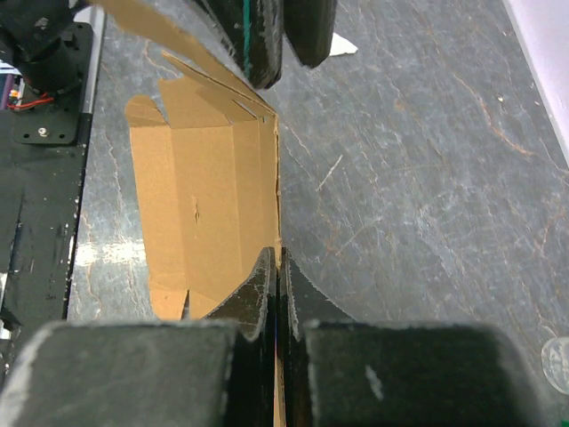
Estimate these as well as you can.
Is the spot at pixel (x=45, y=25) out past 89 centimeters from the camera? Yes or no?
no
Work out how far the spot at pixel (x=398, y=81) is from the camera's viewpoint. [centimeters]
55.0 centimeters
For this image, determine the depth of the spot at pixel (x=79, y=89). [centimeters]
45.2 centimeters
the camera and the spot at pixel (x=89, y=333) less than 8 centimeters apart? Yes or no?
yes
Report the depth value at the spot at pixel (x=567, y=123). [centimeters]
56.5 centimeters
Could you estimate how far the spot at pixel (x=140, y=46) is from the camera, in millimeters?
504 millimeters
